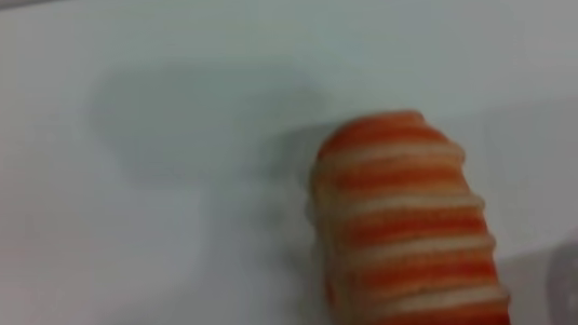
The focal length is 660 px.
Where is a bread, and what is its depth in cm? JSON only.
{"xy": [406, 242], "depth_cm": 22.6}
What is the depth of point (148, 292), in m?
0.257
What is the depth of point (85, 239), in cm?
26.5
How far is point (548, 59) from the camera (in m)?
0.303
